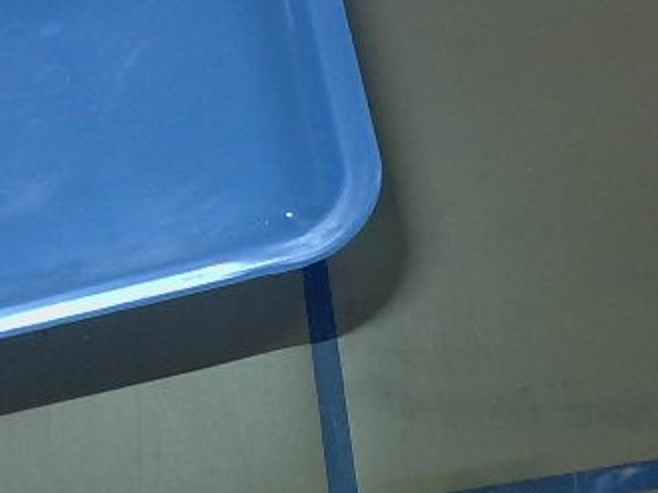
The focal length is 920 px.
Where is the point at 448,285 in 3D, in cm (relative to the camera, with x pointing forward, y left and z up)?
(34.2, -4.4, -1.4)

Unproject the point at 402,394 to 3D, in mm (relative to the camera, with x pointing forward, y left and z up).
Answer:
(324, -26, -52)

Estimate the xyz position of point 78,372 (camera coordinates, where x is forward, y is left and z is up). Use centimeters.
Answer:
(35.0, 9.6, -4.8)

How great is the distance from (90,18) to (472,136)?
0.189 m

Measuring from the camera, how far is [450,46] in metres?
0.395

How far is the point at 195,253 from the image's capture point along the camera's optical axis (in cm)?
36.5

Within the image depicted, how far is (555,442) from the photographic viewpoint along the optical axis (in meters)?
0.307

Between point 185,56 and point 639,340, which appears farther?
point 185,56

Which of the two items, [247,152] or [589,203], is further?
[247,152]

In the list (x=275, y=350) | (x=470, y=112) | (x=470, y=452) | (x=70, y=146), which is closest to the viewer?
(x=470, y=452)

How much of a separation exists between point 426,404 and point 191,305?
0.099m

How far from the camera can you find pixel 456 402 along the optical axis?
32.0cm

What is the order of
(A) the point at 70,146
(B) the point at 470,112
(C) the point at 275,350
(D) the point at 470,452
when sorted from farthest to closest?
1. (A) the point at 70,146
2. (B) the point at 470,112
3. (C) the point at 275,350
4. (D) the point at 470,452

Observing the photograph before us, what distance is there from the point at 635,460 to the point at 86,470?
0.191 m

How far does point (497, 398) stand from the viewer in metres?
0.318

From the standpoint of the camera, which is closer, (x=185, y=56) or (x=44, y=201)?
(x=44, y=201)

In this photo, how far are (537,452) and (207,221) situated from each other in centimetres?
15.7

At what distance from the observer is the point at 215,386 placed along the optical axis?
0.337 metres

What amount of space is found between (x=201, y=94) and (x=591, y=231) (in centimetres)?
17.4

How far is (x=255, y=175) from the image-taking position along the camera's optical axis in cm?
37.9

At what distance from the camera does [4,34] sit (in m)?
0.441

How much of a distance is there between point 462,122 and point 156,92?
13.4cm

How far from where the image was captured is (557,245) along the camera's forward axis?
34.2cm
